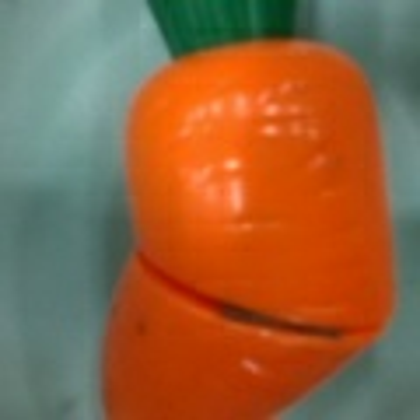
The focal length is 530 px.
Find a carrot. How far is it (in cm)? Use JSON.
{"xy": [264, 264], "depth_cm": 5.9}
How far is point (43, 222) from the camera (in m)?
0.097
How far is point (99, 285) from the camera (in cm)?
9.7
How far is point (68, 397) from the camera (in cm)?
9.8
